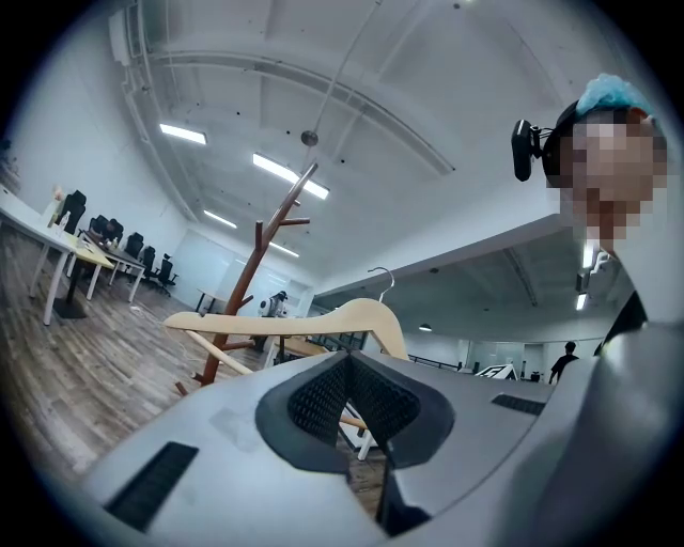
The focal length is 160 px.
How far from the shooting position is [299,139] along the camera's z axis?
2156 millimetres

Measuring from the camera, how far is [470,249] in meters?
1.23

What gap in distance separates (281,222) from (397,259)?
1.96 m

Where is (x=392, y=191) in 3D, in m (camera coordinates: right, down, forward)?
(0.855, -1.432, 2.596)

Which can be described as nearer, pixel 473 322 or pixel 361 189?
pixel 361 189

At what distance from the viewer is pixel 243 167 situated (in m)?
3.03

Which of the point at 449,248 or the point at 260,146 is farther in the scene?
the point at 260,146

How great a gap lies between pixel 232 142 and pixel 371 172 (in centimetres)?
291.2

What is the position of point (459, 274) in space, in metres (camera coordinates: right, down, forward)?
(2.877, 0.025, 3.545)

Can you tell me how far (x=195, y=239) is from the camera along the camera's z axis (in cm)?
445.0

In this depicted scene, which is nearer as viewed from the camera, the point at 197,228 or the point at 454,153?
the point at 454,153

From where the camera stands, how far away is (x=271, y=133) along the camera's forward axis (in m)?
2.11

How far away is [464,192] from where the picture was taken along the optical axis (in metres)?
1.42

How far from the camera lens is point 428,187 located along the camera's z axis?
6.769 feet

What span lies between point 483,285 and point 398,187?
349.9 cm

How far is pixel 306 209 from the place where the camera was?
393.0 centimetres

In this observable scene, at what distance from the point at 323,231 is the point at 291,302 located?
2.73 m

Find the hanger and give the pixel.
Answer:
(322,317)
